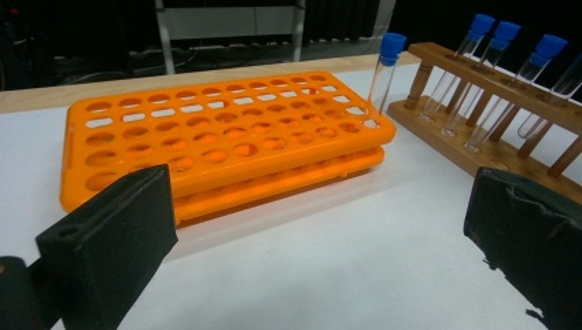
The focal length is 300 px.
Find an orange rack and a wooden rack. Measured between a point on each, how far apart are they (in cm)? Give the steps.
Orange rack: pixel (257, 138), depth ≈ 22.2 cm
Wooden rack: pixel (500, 154), depth ≈ 29.7 cm
Offset in the image plane ≈ 23.5 cm
Depth offset = 29.7 - 22.2 = 7.5 cm
Total distance = √(offset in the image plane² + depth offset²) = √(23.5² + 7.5²) = 24.7 cm
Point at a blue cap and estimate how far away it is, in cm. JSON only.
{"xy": [393, 39], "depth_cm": 21.0}
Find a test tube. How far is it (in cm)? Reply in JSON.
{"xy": [483, 21], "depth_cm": 26.1}
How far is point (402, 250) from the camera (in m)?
0.22
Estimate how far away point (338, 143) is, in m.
0.23
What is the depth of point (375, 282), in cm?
19.5
